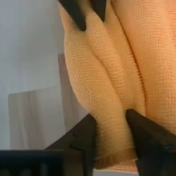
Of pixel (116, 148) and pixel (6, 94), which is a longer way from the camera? pixel (6, 94)
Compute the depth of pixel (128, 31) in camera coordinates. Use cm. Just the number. 10.6
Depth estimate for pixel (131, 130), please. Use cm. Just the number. 9.0
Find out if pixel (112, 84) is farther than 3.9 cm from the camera Yes
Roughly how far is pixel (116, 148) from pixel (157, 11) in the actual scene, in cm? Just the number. 9.1
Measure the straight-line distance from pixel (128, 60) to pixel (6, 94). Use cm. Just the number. 8.4
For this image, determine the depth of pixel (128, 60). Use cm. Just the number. 10.4
